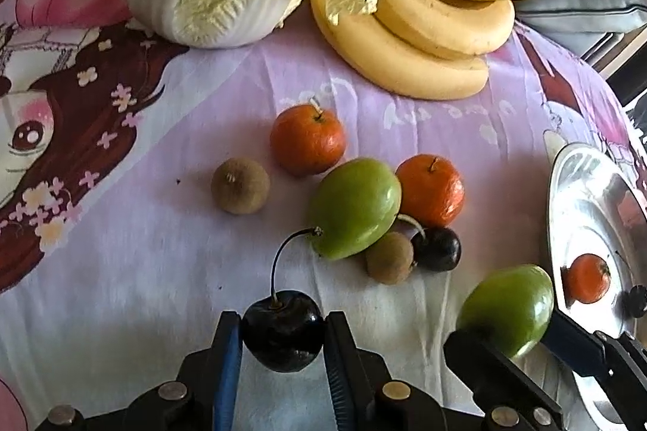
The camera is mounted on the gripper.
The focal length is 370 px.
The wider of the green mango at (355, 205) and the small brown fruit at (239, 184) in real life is the green mango.
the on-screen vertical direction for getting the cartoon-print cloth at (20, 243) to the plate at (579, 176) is up
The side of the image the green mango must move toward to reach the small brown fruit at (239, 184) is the left.
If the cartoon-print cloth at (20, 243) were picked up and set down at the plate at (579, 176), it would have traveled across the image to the right.
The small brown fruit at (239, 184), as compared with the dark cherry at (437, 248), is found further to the left in the image.
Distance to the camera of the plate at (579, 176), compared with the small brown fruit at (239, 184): farther.
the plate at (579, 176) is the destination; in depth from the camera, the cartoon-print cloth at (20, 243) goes farther
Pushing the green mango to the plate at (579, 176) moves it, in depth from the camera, farther
